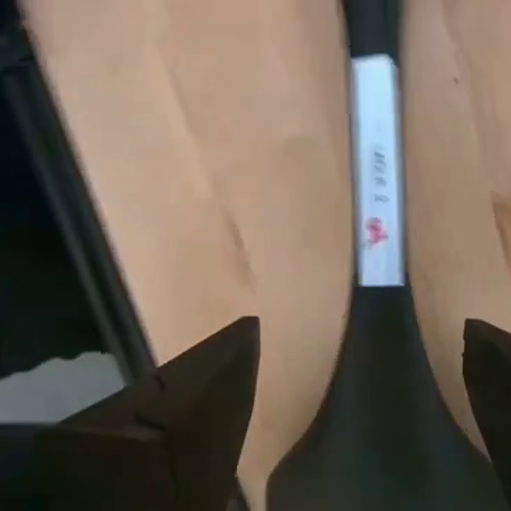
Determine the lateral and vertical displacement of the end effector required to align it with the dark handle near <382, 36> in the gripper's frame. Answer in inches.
right by 0.3 in, then up by 2.7 in
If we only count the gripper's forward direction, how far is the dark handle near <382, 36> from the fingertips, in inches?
2.1 in
